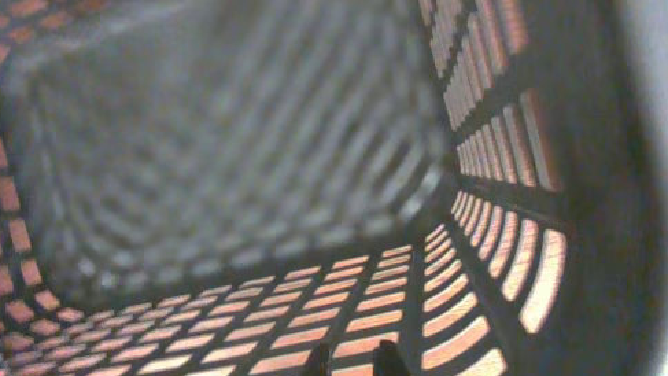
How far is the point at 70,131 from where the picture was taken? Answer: 39.2 cm
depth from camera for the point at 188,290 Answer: 37.1 cm
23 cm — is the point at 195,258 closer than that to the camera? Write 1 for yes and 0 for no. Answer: 0
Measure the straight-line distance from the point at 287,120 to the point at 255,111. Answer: 2.6 cm
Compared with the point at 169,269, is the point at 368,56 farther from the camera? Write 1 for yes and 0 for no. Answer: 0
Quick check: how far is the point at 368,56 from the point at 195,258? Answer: 21.1 cm
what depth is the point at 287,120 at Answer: 34.3 cm
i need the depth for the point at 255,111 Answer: 34.9 cm
